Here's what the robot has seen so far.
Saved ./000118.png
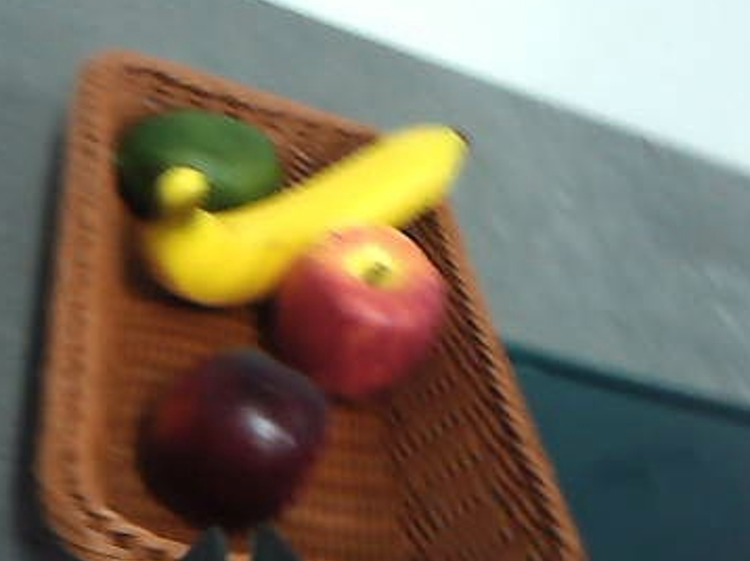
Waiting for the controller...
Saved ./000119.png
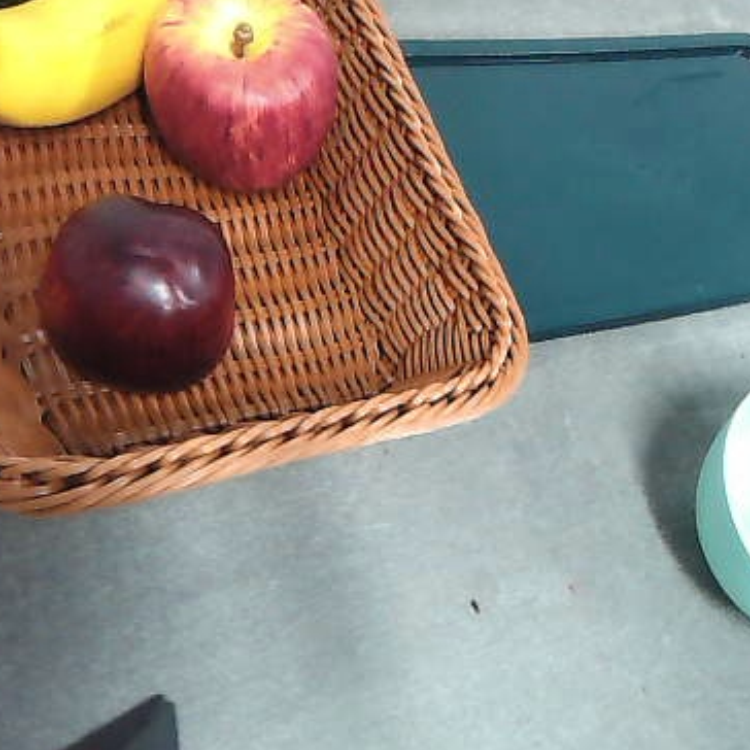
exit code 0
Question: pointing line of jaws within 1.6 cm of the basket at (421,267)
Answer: No.

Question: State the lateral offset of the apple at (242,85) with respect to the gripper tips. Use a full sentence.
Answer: The left/right displacement of the apple at (242,85) relative to the tool tip is 8.3 cm to the left.

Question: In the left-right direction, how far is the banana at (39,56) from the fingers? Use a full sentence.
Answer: Relative to the jaws, the side-to-side position of the banana at (39,56) is 14.8 cm to the left.

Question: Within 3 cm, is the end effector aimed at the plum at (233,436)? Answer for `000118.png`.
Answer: No.

